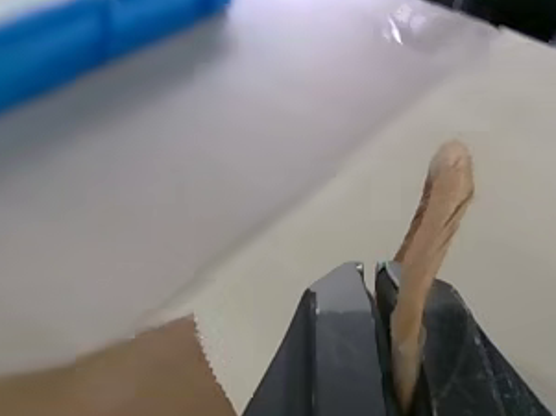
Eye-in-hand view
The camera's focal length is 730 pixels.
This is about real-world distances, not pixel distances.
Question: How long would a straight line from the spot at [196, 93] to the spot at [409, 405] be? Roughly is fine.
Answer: 18 inches.

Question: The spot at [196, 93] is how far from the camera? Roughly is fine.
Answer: 20 inches.

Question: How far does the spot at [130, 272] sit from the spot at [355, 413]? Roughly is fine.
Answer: 12 inches.

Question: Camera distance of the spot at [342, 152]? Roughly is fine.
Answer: 18 inches.

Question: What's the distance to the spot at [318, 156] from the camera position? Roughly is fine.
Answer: 18 inches.

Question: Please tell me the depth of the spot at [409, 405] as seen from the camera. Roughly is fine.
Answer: 3 inches.

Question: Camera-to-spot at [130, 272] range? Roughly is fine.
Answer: 14 inches.

